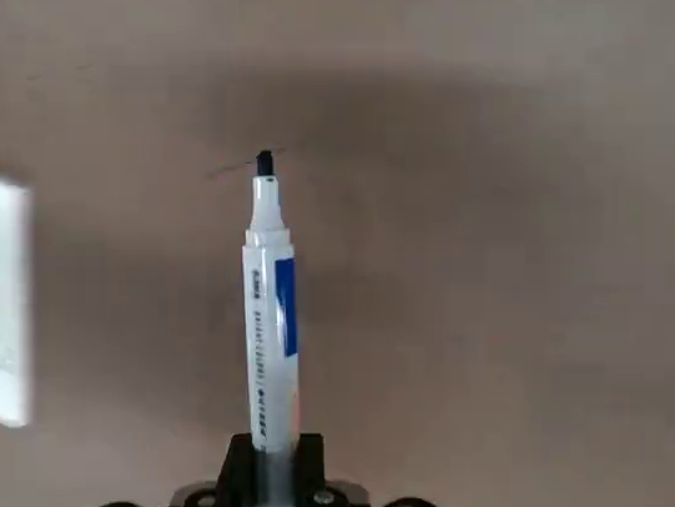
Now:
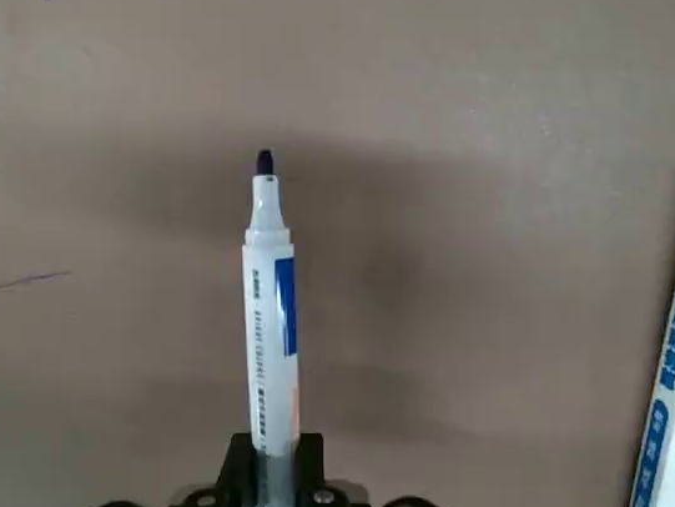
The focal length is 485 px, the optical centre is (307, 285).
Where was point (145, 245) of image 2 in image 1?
[343, 122]
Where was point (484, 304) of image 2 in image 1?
[656, 143]
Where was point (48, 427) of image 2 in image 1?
hidden
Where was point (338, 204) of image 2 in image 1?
[520, 65]
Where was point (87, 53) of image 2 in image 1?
out of view
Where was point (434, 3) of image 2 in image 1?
out of view
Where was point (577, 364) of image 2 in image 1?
out of view
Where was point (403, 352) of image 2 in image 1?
[575, 195]
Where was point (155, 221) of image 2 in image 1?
[352, 100]
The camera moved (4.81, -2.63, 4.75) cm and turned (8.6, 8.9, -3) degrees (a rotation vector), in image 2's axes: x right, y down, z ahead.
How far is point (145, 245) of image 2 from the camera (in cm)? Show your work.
Same point in image 1: (343, 122)
Lens distortion: small
Without the rotation = (343, 122) rotated by (-8.6, -8.9, 3) degrees = (274, 200)
Shift in x = 274 - 145 = 129 px
Pixels from centre = 274 - 307 = -33 px
Depth = (focal length * move right - pixels from centre * move ahead) / shift = (485 * 4.81 - (-33) * 4.75) / 129 = (2332.85 - (-156.75)) / 129 = 2489.6 / 129 = 19.3 cm
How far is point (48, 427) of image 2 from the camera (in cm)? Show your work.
Same point in image 1: hidden, so can't triangulate
Estimated depth ≈ 22.0 cm
